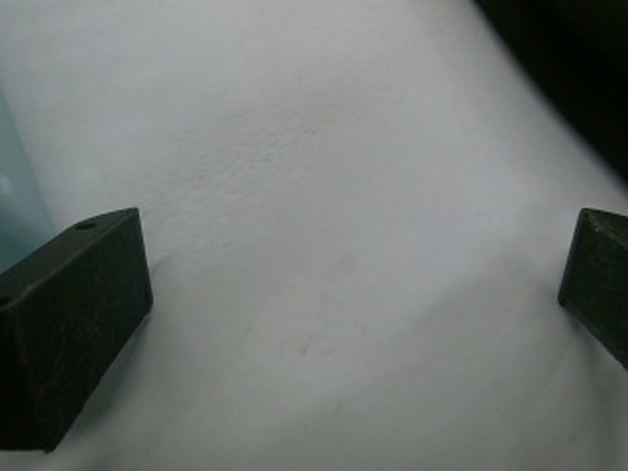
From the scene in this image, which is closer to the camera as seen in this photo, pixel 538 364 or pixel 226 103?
pixel 538 364

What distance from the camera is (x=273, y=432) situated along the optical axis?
0.086m

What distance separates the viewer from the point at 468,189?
0.109 metres

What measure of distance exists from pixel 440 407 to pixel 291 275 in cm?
4.3

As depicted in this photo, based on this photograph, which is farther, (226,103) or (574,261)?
(226,103)

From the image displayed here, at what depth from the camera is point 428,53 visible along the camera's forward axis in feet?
0.422

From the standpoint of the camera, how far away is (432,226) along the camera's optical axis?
105 mm

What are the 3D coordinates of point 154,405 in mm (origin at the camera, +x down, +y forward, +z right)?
(35, 89, -33)

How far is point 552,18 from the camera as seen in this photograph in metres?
0.134

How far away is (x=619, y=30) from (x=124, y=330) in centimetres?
14.3

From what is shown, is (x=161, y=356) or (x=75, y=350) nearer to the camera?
(x=75, y=350)

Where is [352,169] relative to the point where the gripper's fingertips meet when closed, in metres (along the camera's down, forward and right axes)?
(-0.019, 0.001, -0.003)

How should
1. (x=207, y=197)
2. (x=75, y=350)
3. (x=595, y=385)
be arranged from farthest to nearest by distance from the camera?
(x=207, y=197) > (x=595, y=385) > (x=75, y=350)

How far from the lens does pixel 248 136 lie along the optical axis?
117 mm

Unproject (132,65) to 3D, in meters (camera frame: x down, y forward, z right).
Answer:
(-0.051, 0.129, -0.054)

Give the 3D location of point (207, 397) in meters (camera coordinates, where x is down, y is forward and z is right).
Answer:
(0.034, 0.089, -0.022)

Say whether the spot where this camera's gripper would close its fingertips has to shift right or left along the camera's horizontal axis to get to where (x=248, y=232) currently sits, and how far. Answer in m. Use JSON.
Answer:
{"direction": "left", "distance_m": 0.030}

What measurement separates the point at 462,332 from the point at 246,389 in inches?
1.91

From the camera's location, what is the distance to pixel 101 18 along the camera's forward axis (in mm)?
137

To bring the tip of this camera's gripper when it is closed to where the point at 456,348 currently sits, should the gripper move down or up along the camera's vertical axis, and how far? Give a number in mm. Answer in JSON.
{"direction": "down", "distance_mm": 23}

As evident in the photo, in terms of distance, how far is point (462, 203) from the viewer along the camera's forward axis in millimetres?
107

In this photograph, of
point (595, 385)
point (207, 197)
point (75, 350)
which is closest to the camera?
point (75, 350)

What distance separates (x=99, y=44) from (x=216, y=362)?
0.345ft

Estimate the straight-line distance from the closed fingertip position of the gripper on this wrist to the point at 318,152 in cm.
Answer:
2.7

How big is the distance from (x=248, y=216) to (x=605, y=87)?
4.31 inches

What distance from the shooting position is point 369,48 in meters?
0.130

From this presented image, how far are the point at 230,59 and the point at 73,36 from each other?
0.051 m
